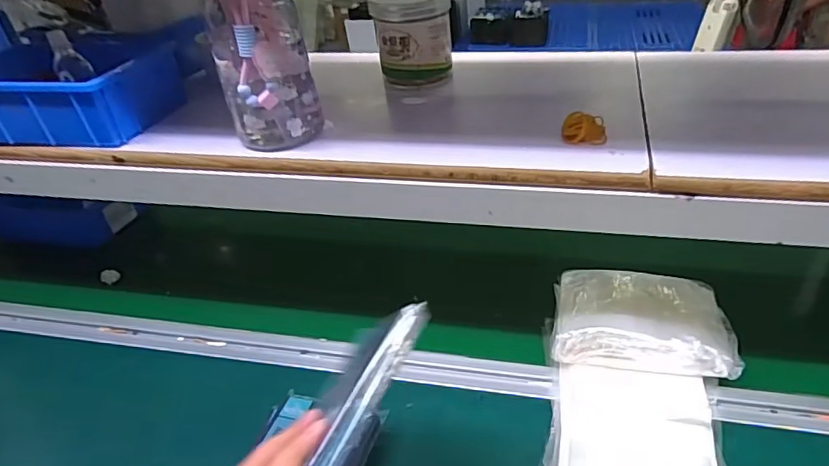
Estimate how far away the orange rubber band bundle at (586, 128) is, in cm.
45.6
